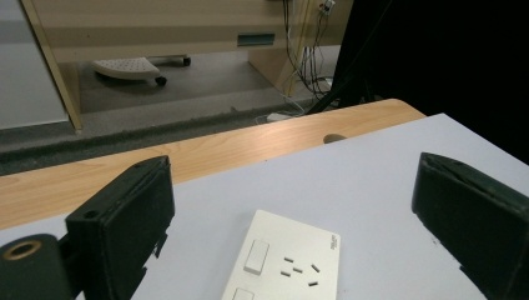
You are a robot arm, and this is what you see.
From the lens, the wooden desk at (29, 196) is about 29.3 cm away.
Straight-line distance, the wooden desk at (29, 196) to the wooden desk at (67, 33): 103.1 cm.
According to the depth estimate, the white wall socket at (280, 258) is 23.0 cm from the camera.
